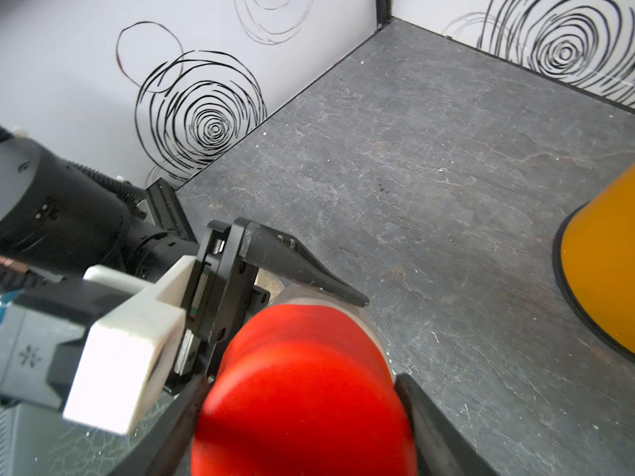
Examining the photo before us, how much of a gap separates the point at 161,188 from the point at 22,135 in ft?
1.898

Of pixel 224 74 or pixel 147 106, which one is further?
pixel 224 74

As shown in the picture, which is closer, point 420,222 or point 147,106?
point 420,222

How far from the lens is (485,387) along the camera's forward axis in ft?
1.136

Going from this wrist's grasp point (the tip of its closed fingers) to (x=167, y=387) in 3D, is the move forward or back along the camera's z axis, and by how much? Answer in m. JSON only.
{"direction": "forward", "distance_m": 0.056}

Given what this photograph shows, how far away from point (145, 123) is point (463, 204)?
667 mm

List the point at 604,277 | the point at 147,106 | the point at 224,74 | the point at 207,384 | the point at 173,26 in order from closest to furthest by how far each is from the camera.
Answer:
the point at 207,384 < the point at 604,277 < the point at 173,26 < the point at 147,106 < the point at 224,74

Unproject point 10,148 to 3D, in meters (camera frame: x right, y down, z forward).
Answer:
(-0.157, -0.043, 0.125)

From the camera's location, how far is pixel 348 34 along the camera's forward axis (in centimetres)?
72.6

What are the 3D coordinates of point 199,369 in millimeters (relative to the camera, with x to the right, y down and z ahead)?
(-76, 79, 167)

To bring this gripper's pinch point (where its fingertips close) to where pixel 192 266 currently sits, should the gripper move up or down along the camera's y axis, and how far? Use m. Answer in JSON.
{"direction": "up", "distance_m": 0.035}

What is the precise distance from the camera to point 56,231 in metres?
0.130

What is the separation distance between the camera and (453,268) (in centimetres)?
41.3

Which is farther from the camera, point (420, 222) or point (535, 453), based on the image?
point (420, 222)

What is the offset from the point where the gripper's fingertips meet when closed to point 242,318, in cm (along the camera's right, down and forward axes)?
(-4.8, 0.2, 8.8)

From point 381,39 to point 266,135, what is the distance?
374 millimetres

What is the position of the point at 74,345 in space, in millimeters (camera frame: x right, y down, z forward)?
(-72, 30, 74)

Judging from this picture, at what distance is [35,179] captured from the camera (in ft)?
0.383

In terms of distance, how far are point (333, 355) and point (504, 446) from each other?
374 millimetres

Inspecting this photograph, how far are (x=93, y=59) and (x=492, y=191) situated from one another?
0.735 meters

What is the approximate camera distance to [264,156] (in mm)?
612

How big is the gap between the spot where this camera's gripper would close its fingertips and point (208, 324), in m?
0.078

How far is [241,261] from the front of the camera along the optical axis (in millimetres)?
155

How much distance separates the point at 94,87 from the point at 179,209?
26.5 cm

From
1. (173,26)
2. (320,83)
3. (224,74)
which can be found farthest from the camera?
(320,83)

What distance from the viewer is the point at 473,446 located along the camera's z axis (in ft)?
1.069

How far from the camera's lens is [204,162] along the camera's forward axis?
0.711 meters
